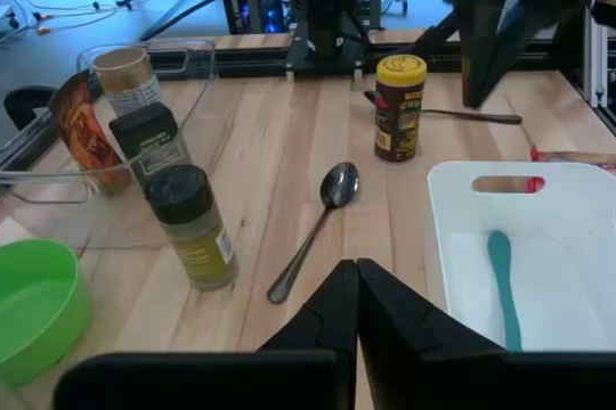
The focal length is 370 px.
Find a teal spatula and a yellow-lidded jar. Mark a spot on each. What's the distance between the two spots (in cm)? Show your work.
Teal spatula: at (500, 245), depth ≈ 32.6 cm
Yellow-lidded jar: at (400, 68), depth ≈ 36.1 cm
Offset across the image ≈ 18.8 cm
Depth offset = 36.1 - 32.6 = 3.5 cm
Total distance = sqrt(offset across the image^2 + depth offset^2) = sqrt(18.8^2 + 3.5^2) = 19.1 cm
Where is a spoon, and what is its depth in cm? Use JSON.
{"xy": [340, 183], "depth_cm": 38.0}
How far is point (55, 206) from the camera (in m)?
0.316
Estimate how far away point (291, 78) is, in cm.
58.5
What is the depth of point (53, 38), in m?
3.354
